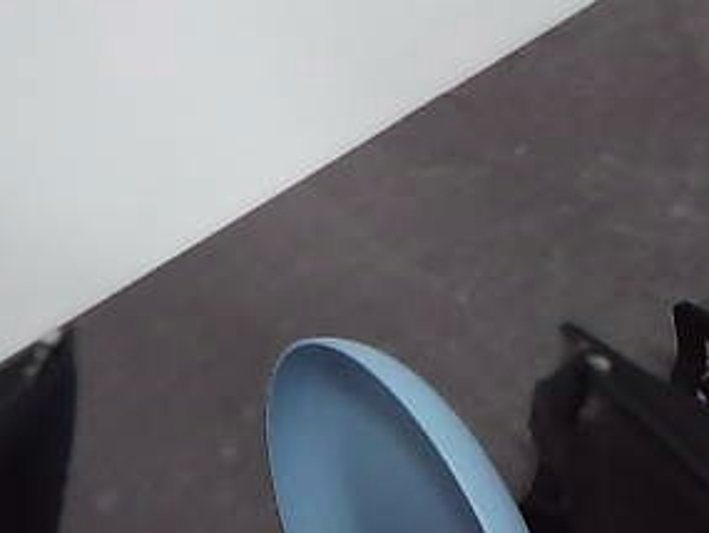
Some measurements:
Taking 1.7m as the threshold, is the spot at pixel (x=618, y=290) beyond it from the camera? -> nope
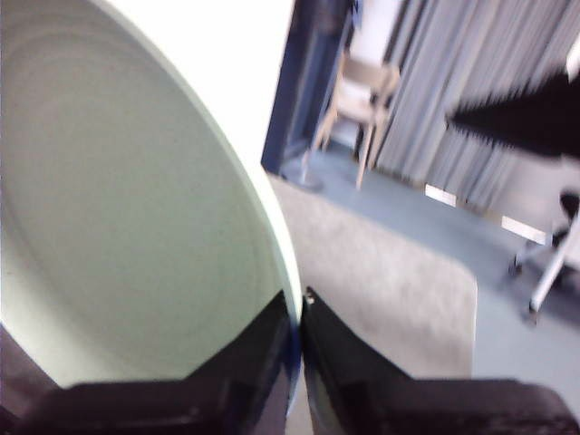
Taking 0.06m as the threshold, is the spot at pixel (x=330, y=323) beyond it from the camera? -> yep
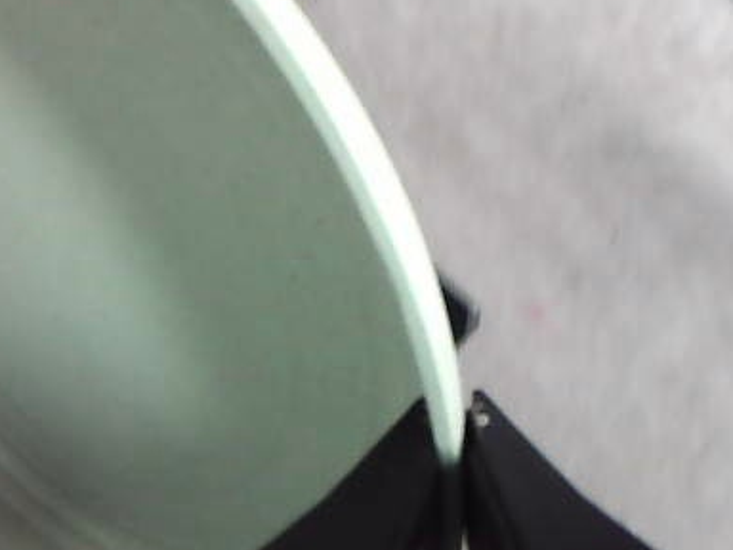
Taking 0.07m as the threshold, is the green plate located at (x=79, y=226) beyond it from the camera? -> yep
